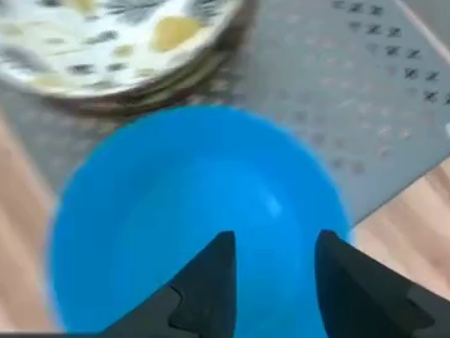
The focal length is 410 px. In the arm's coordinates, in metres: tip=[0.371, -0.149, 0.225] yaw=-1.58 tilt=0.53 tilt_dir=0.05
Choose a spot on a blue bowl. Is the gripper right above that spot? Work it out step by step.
Blue bowl: at (199, 172)
Where the gripper would land: (265, 245)
Error right in the picture ≈ -0.030 m
Error up in the picture ≈ 0.033 m
Picture right, in the arm's axes = (cos(yaw), sin(yaw)) = (cos(-1.58), sin(-1.58)) = (-0.009, -1.000)
Picture up, in the arm's axes = (-sin(yaw), cos(yaw)) = (1.000, -0.009)
Move = error right × picture right + error up × picture up = -0.030 × (-0.009, -1.000) + 0.033 × (1.000, -0.009) = (0.033, 0.030) m
Goal = tip + move = (0.371, -0.149) + (0.033, 0.030) = (0.404, -0.119) m
Distance to move = √(0.033² + 0.030²) = 0.045 m
Lined up (within 0.02 m)? 0.045 ≥ 0.02, so no
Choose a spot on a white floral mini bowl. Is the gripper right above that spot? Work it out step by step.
White floral mini bowl: at (82, 20)
Where the gripper would land: (265, 245)
Error right in the picture ≈ -0.085 m
Error up in the picture ≈ 0.101 m
Picture right, in the arm's axes = (cos(yaw), sin(yaw)) = (cos(-1.58), sin(-1.58)) = (-0.009, -1.000)
Picture up, in the arm's axes = (-sin(yaw), cos(yaw)) = (1.000, -0.009)
Move = error right × picture right + error up × picture up = -0.085 × (-0.009, -1.000) + 0.101 × (1.000, -0.009) = (0.102, 0.084) m
Goal = tip + move = (0.371, -0.149) + (0.102, 0.084) = (0.473, -0.065) m
Distance to move = √(0.102² + 0.084²) = 0.132 m
Lined up (within 0.02 m)? 0.132 ≥ 0.02, so no
